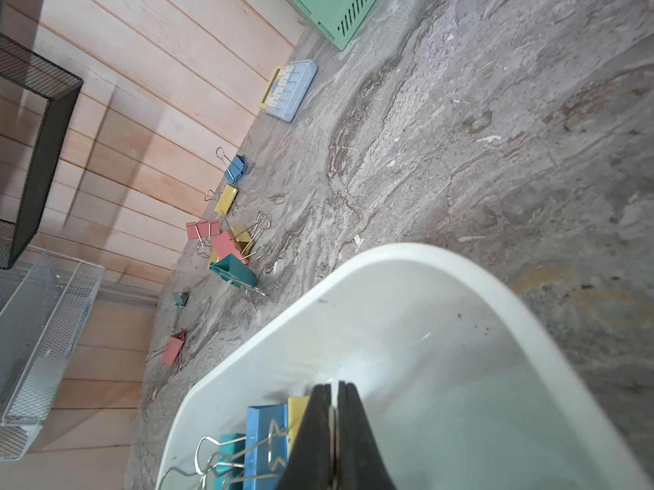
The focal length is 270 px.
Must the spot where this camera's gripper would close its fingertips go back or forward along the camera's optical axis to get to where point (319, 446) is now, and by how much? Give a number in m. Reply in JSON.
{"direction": "back", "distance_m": 0.034}

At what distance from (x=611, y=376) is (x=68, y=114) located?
69.0 centimetres

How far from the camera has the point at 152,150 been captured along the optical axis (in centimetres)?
59.3

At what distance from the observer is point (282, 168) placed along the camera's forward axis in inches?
14.42

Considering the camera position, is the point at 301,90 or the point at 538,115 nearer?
the point at 538,115

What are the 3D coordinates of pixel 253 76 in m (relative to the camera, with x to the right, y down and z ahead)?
(-0.145, -0.314, 0.547)

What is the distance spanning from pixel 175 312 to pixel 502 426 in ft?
1.925

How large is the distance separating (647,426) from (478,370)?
4.9 centimetres

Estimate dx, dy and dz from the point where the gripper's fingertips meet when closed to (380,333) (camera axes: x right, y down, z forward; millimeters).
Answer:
(24, -7, 46)

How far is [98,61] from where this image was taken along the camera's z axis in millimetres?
489

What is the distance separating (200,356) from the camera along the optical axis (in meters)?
0.390

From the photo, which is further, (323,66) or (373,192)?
(323,66)

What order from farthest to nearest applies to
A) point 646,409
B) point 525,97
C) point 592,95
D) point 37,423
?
point 37,423 > point 525,97 > point 592,95 > point 646,409

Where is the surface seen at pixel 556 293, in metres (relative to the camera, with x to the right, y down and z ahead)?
(0.093, 0.018, 0.107)

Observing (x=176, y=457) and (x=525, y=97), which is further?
(x=176, y=457)

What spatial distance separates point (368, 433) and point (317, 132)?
0.985ft

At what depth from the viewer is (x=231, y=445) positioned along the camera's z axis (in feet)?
0.637

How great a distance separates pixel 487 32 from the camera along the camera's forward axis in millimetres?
173

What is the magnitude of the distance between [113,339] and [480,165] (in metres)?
0.837

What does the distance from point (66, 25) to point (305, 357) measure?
0.639 meters

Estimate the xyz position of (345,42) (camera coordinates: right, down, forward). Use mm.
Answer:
(23, -228, 326)

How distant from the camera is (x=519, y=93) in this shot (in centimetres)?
14.4

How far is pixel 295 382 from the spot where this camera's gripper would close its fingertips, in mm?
92

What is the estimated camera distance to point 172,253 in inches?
29.59

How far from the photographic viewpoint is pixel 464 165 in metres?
0.157

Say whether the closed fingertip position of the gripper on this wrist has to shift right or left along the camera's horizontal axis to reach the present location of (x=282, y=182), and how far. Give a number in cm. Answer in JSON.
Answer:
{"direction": "left", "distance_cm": 6.0}

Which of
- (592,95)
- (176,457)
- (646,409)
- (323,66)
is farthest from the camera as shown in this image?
(323,66)
